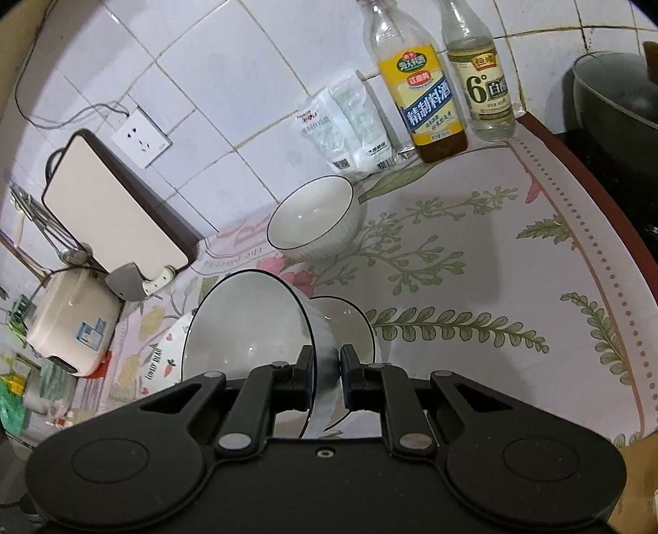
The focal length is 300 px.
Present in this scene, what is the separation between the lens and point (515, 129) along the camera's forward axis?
0.325 m

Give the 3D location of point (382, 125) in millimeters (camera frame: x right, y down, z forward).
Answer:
(78, -215, 370)

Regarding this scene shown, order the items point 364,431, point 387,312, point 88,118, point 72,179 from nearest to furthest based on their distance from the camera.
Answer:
point 364,431 → point 387,312 → point 88,118 → point 72,179

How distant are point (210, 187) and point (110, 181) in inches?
7.78

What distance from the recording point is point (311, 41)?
0.991ft

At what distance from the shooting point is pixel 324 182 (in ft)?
1.230

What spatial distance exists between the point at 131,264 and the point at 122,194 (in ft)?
0.607

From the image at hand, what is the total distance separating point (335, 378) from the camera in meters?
0.132

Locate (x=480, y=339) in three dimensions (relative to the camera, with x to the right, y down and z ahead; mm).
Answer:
(128, 45, 227)

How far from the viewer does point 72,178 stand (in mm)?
423

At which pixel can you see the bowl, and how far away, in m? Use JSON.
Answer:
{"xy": [247, 329], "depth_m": 0.193}

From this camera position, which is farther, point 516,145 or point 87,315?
point 87,315

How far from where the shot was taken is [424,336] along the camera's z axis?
0.840 ft

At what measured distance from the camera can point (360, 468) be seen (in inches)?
2.00

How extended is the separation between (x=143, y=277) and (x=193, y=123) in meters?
0.376

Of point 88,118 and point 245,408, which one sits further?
point 88,118

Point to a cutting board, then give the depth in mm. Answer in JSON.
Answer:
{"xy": [111, 206], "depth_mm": 474}

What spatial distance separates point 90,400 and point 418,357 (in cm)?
74.8

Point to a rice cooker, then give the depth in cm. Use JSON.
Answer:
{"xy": [70, 321], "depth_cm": 52.0}

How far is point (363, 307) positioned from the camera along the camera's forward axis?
12.11 inches
